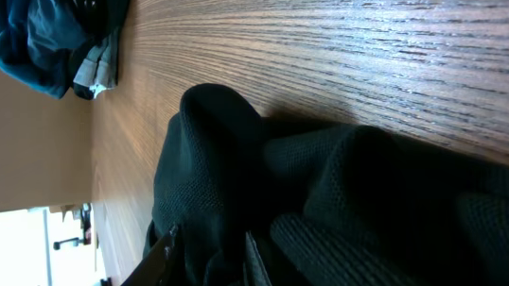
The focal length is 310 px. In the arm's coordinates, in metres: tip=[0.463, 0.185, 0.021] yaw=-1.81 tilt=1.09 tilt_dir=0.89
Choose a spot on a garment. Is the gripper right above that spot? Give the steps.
Garment: pixel (391, 216)
Where the gripper would land: (226, 237)
Error right in the picture ≈ 0.037 m
Error up in the picture ≈ 0.013 m
Picture right, in the arm's axes = (cos(yaw), sin(yaw)) = (cos(-1.81), sin(-1.81)) = (-0.237, -0.972)
Picture up, in the arm's axes = (-sin(yaw), cos(yaw)) = (0.972, -0.237)
Move = error right × picture right + error up × picture up = 0.037 × (-0.237, -0.972) + 0.013 × (0.972, -0.237) = (0.004, -0.039) m
New position = tip + move = (0.463, 0.185) + (0.004, -0.039) = (0.467, 0.146) m
Length of the move = √(0.004² + (-0.039)²) = 0.039 m
Lined up (within 0.02 m)? 0.039 ≥ 0.02, so no
